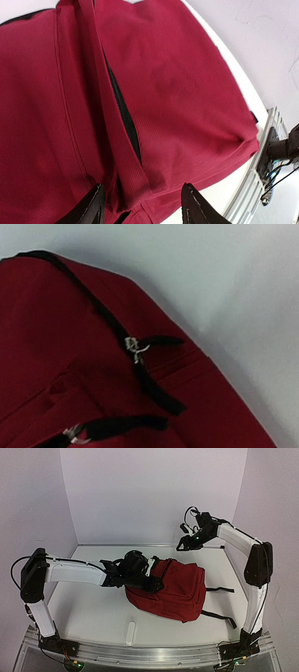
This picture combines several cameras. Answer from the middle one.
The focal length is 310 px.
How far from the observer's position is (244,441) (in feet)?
0.644

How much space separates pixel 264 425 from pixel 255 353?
60 millimetres

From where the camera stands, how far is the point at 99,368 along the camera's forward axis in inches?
7.56

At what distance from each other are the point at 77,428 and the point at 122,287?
116 mm

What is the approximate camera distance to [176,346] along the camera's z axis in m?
0.220

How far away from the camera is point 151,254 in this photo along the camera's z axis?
0.285 metres

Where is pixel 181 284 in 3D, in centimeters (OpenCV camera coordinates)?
(2.9, -4.5, 27.4)

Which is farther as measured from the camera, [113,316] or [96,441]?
[113,316]

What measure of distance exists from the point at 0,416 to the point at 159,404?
10.6 cm

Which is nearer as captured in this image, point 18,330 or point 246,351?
point 18,330

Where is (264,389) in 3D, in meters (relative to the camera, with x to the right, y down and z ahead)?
(0.095, 0.044, 0.244)

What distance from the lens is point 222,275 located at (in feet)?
0.874

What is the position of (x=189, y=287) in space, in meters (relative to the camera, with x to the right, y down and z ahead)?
(0.035, -0.043, 0.272)

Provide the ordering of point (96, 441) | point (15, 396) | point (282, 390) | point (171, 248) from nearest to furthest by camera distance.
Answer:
point (96, 441) → point (15, 396) → point (282, 390) → point (171, 248)

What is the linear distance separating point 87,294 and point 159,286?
81 millimetres

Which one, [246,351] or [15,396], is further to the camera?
[246,351]

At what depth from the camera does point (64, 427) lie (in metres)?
0.162

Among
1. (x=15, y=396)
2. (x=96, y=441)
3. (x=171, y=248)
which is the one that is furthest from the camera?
(x=171, y=248)

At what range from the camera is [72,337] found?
203 millimetres

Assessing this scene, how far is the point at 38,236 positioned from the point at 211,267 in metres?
0.191

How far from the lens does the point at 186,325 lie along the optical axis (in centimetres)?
26.8

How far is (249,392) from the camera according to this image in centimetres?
24.7

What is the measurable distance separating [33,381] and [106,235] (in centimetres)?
17.2
